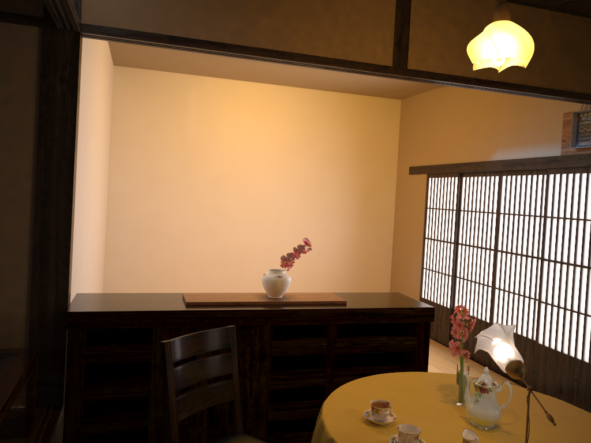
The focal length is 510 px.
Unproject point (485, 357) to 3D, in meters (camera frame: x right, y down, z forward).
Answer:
(1.97, 1.56, 5.29)

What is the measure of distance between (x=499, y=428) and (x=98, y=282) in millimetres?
4403

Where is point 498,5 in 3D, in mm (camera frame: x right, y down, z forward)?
(858, -849, 2158)

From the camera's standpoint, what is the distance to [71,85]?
8.89ft

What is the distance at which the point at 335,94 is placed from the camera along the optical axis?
6906 millimetres

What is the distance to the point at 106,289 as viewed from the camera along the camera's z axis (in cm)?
616

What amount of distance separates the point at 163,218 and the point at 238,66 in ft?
6.80

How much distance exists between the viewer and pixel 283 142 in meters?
6.72

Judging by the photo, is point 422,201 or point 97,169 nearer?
point 97,169

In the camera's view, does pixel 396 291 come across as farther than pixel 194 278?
Yes

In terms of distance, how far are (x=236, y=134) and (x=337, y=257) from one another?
7.05 feet

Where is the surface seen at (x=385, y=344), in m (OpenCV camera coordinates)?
(0.56, 0.86, 3.21)

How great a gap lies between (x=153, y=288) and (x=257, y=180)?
1873 millimetres

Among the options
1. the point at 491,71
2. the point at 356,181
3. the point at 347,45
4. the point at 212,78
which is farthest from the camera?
the point at 356,181

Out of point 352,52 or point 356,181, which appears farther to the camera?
point 356,181

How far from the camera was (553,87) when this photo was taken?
362 centimetres

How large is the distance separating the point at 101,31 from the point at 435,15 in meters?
2.06

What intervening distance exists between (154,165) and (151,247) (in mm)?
1006

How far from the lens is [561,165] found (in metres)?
4.38

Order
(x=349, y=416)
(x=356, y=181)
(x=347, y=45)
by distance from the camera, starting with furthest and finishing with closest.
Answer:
(x=356, y=181) → (x=347, y=45) → (x=349, y=416)

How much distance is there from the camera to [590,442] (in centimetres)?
210

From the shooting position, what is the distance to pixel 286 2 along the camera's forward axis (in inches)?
120

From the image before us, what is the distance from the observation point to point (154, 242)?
6.29 metres
